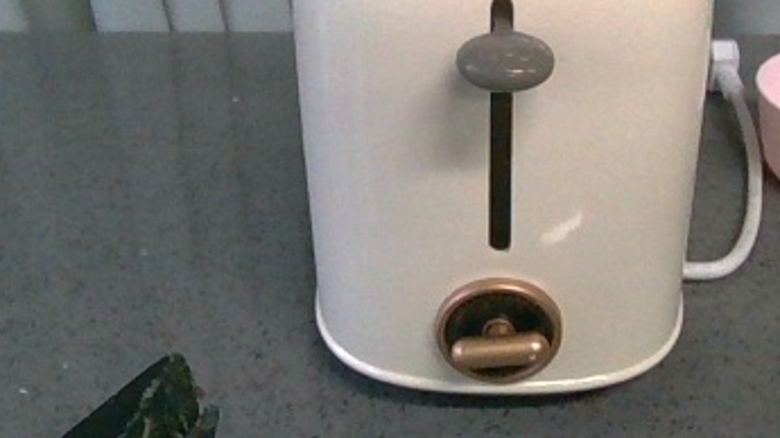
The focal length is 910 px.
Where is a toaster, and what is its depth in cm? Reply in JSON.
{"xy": [507, 46], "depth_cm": 21.9}
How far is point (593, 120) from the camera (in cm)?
24.6
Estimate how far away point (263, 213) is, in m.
0.419
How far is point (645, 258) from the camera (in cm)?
27.4
